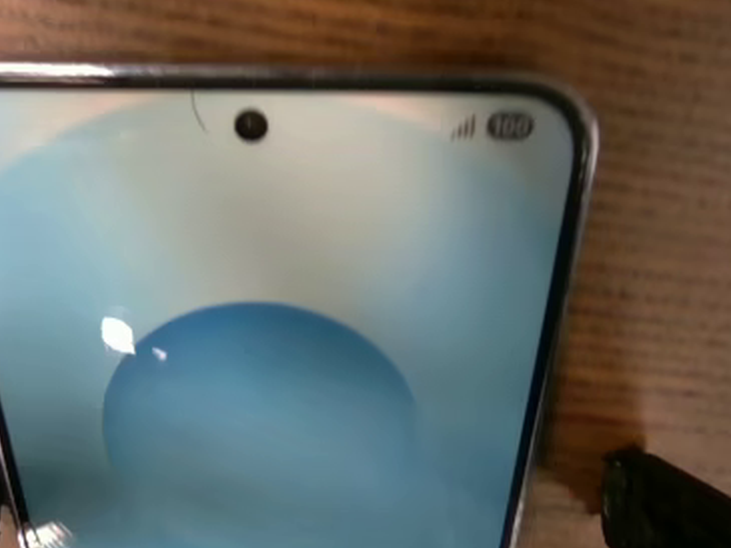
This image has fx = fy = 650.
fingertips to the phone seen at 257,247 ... 4.0 cm
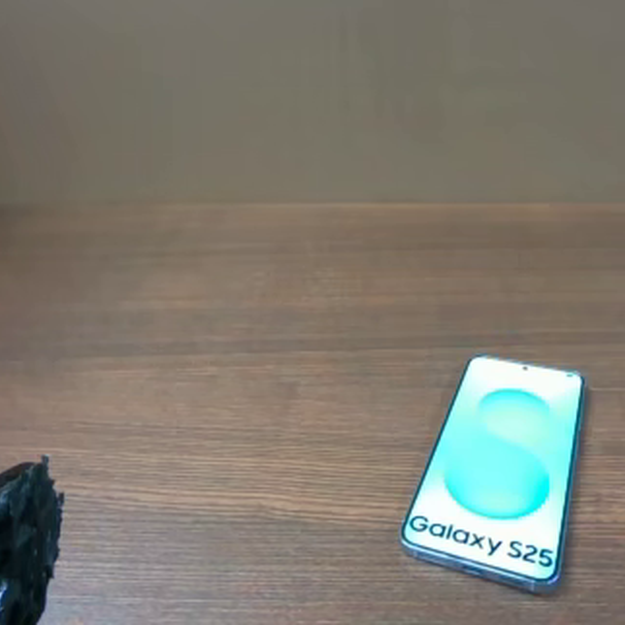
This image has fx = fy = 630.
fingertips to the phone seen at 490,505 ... 22.2 cm
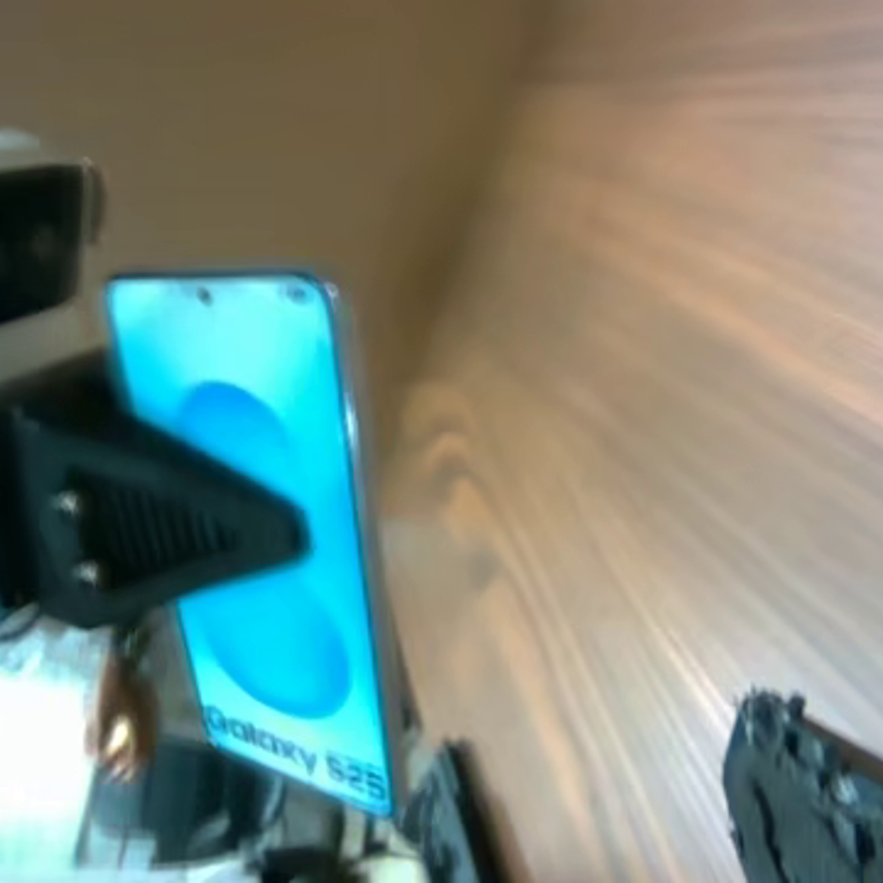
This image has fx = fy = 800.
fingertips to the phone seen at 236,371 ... 9.3 cm
